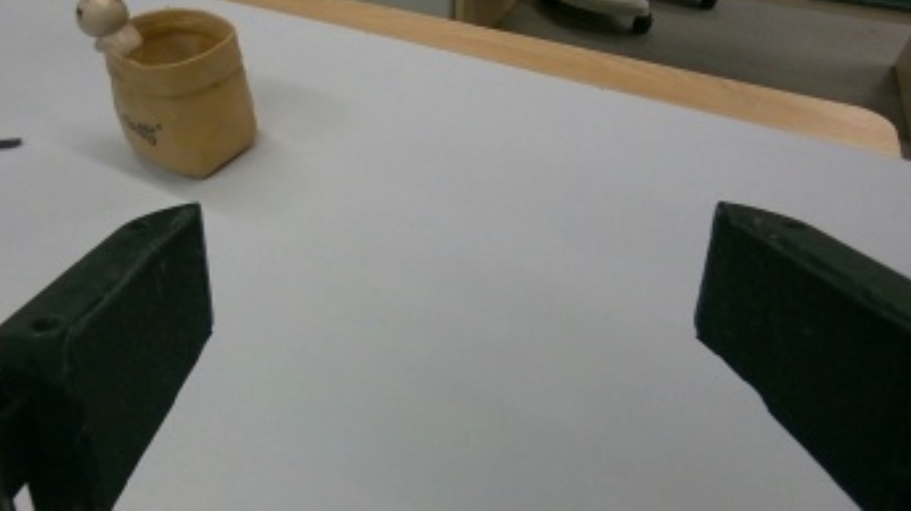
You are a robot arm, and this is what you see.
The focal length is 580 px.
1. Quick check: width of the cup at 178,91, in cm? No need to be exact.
8 centimeters
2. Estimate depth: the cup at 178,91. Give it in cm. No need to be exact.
31 centimeters
